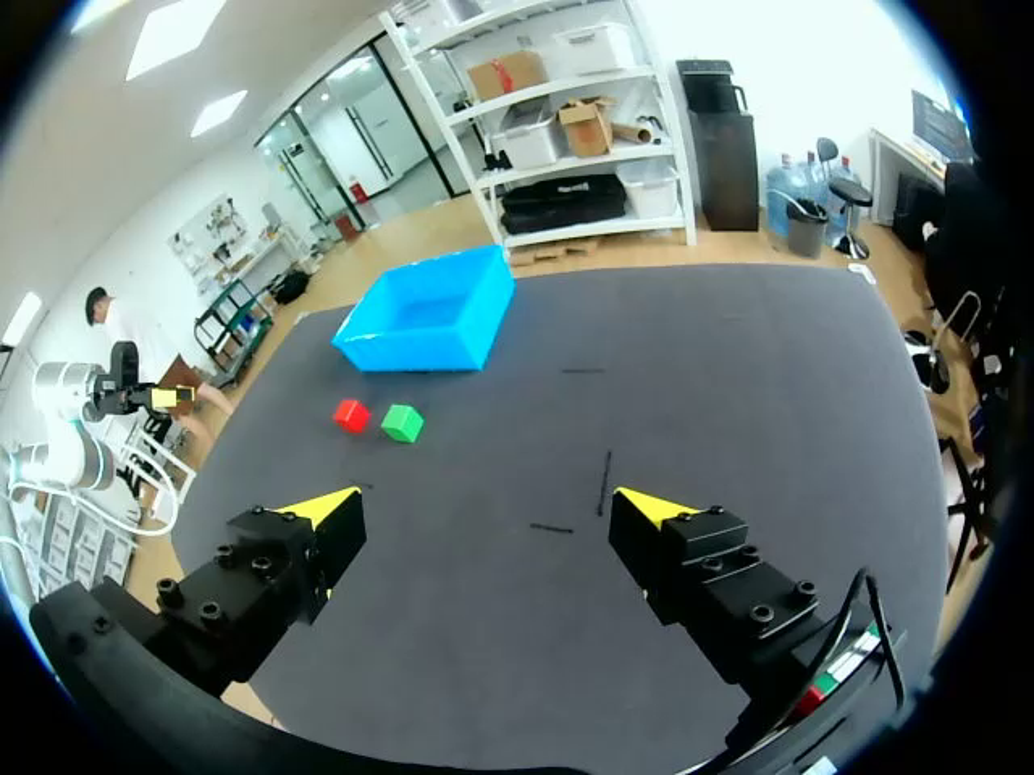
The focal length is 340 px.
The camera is 0.265 m above the table.
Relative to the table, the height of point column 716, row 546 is 0.178 m.
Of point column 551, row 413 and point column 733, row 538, point column 733, row 538 is higher.
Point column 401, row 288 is 0.042 m above the table.
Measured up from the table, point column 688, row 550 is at 0.182 m.
